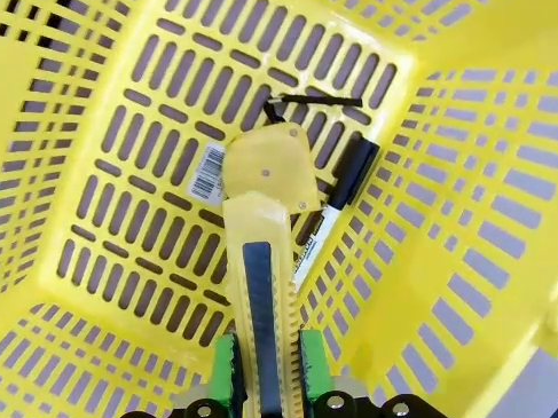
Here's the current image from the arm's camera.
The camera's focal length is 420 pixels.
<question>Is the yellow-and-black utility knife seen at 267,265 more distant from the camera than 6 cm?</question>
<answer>Yes.</answer>
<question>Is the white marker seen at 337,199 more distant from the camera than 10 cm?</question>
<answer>Yes.</answer>
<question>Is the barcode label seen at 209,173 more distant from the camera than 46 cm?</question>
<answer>No.</answer>
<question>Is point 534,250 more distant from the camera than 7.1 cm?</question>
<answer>Yes.</answer>
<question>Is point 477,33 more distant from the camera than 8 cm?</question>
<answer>Yes.</answer>
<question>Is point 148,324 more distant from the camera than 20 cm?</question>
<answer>Yes.</answer>
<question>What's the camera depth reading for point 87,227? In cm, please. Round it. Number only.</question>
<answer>28</answer>
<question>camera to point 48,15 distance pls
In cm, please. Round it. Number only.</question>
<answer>17</answer>
